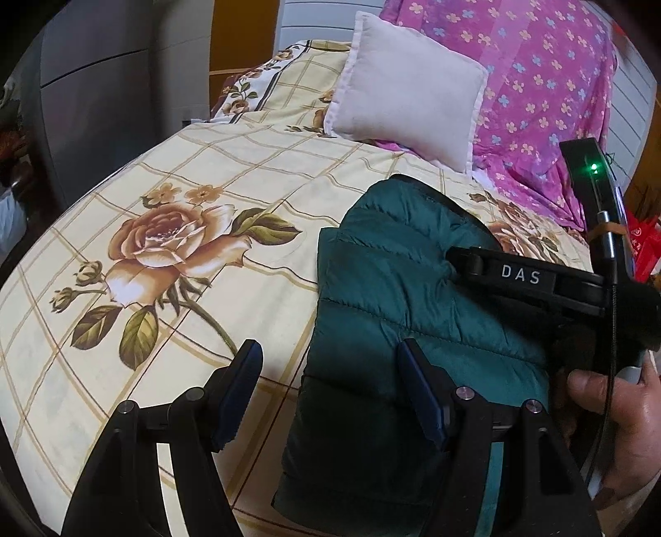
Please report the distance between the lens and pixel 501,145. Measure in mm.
623 mm, roughly.
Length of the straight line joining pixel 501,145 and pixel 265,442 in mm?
It's about 957 mm.
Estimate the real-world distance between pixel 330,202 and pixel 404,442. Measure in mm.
~280 mm
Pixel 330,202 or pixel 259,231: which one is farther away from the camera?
Pixel 330,202 is further.
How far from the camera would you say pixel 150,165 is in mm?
Pixel 150,165 sits about 323 mm away.
